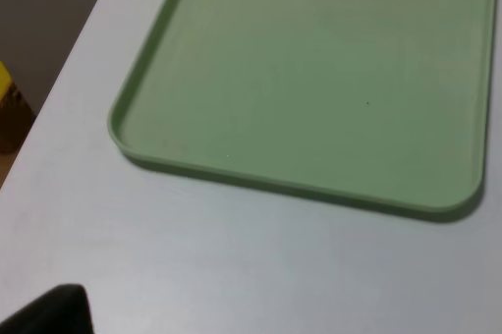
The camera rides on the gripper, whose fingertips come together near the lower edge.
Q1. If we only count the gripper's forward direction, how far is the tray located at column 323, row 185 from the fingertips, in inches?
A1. 9.9in

